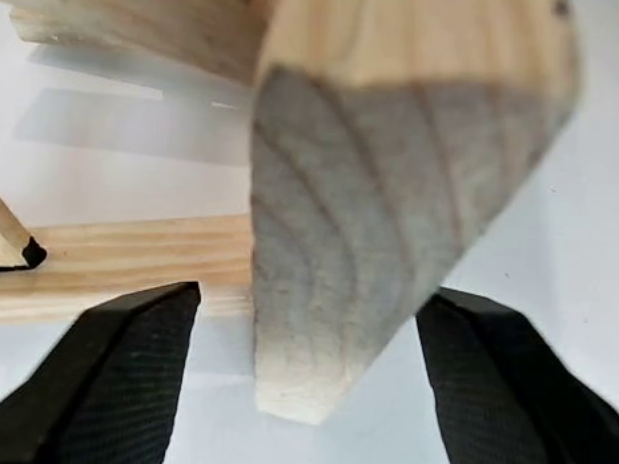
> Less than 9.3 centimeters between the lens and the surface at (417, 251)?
Yes
